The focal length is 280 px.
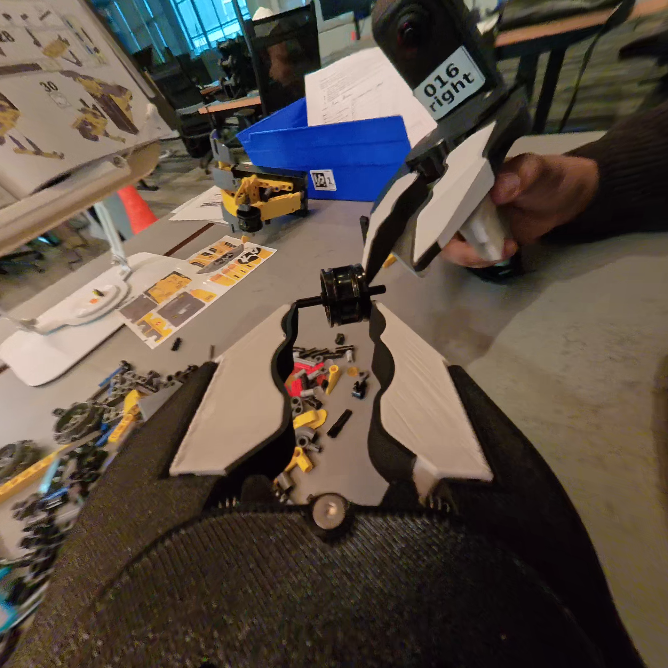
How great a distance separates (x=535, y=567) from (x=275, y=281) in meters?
0.318

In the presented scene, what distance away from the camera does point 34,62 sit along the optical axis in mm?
247

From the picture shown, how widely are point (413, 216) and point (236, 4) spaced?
2437 mm

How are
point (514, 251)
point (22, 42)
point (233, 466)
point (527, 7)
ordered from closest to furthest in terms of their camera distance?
point (233, 466) → point (514, 251) → point (22, 42) → point (527, 7)

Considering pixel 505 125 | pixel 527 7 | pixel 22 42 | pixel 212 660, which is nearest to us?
pixel 212 660

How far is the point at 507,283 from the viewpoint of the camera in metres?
0.248

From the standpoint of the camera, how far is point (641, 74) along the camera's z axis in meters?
2.190

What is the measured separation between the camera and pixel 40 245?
312.3 cm

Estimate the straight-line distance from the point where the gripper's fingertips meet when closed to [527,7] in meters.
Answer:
1.584

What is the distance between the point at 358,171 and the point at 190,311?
0.928 ft

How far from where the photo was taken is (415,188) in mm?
186

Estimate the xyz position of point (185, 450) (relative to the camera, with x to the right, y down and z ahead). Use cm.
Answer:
(-3.5, 2.8, 6.7)

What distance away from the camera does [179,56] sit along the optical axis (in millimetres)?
2979

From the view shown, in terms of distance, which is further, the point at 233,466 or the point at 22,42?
the point at 22,42

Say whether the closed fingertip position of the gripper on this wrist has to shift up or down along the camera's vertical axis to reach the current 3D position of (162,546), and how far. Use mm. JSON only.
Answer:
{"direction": "down", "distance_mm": 50}

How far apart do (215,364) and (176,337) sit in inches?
9.77

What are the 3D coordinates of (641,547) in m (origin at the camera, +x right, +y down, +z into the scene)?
(0.139, 0.096, 0.127)

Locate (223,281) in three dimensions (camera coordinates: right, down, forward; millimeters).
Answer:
(-141, -67, 358)

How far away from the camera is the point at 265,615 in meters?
0.040

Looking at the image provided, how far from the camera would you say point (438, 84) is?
7.62 inches

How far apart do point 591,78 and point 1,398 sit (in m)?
4.002

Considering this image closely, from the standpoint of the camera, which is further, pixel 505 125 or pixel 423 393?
pixel 505 125

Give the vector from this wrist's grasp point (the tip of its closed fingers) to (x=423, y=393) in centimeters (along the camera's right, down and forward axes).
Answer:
(2.7, 3.2, -7.0)

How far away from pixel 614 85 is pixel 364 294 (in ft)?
11.718

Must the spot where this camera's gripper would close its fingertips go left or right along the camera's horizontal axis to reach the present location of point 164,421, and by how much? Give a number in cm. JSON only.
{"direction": "left", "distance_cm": 4.4}

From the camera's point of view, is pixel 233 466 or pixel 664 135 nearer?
pixel 233 466

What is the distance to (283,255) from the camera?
0.366m
